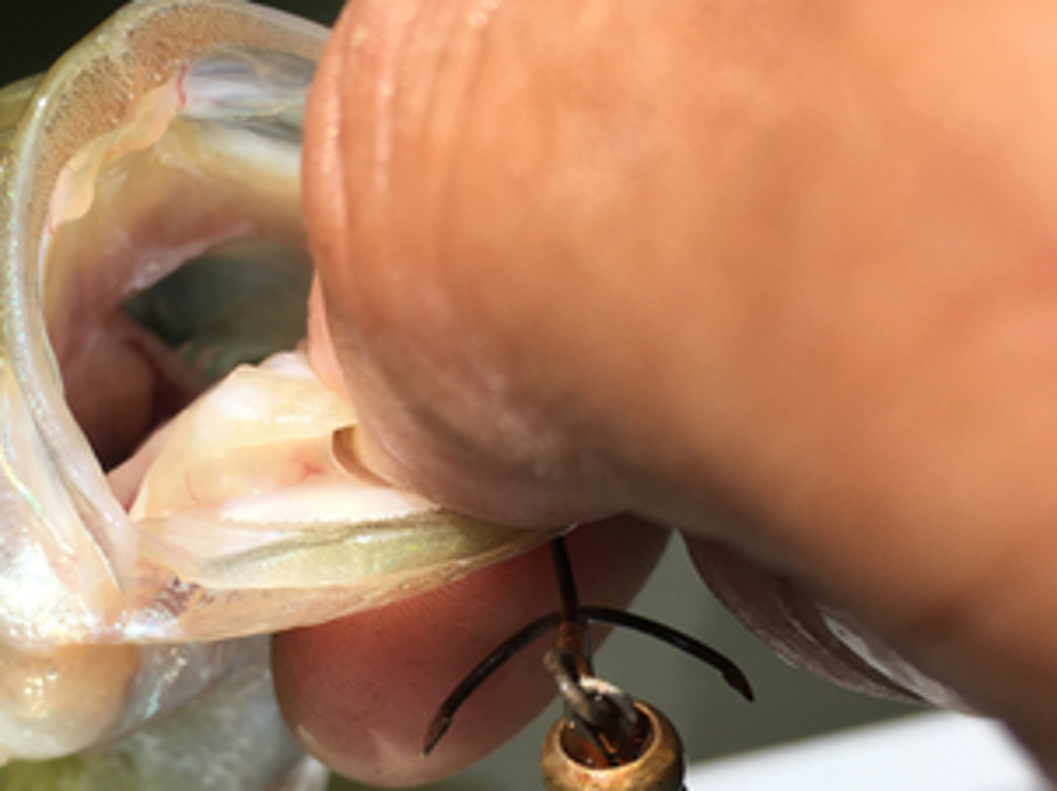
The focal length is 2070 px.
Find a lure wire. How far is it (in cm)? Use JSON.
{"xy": [575, 666], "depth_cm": 8.3}
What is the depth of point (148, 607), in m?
0.09
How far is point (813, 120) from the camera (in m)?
0.06
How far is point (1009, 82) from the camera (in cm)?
5.8
